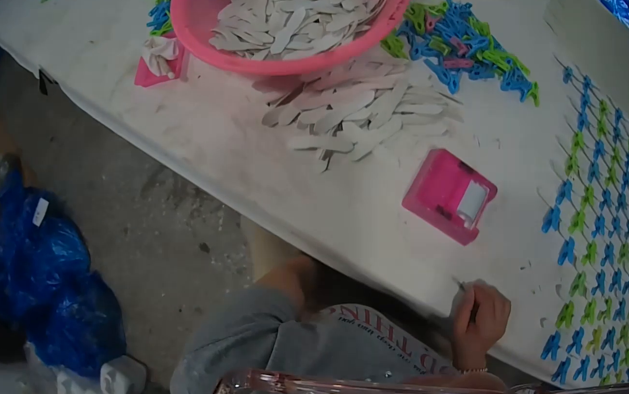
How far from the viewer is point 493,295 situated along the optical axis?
340 millimetres

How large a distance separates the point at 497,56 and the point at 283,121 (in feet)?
1.24

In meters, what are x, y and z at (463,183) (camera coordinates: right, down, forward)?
(0.203, -0.023, 0.374)

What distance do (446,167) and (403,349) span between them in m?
0.24

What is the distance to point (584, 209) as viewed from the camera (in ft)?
1.25

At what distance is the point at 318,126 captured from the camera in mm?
409

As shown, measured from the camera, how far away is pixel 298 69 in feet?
1.14

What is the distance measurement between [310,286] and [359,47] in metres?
0.37

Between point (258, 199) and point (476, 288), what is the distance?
33.2cm

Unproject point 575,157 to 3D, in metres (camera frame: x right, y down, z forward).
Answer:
(0.478, -0.092, 0.395)

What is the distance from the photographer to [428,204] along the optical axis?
1.225ft

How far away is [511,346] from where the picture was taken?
1.225 ft

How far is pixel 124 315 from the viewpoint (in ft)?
3.98

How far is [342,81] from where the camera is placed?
425mm

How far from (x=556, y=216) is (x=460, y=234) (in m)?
0.20

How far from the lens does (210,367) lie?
0.590 feet

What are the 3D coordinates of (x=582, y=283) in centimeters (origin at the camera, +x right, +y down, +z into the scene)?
(47.5, 13.9, 35.4)
